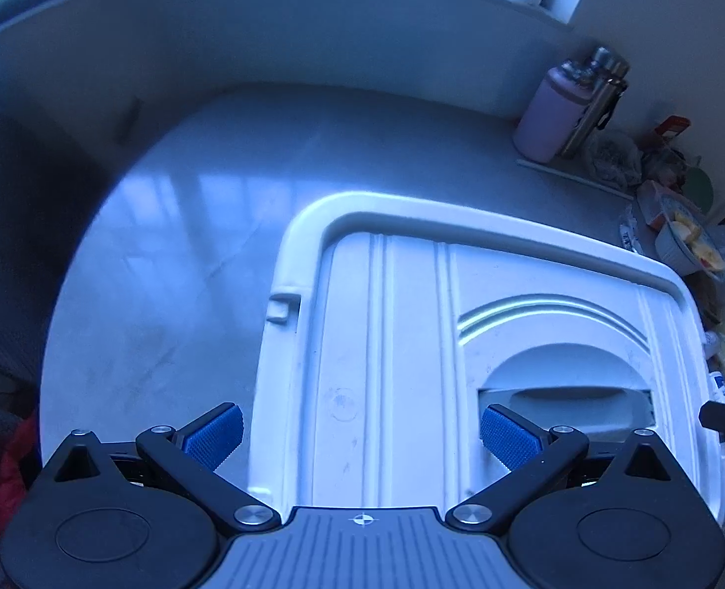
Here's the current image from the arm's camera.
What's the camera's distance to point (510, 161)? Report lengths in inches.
Approximately 23.9 inches.
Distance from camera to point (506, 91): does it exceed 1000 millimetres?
no
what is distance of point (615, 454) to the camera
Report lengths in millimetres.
Maybe 75 millimetres.
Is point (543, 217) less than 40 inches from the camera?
yes
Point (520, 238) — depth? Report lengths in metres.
I'd estimate 0.197 metres.
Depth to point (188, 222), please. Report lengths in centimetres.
Looks like 44.4 centimetres.
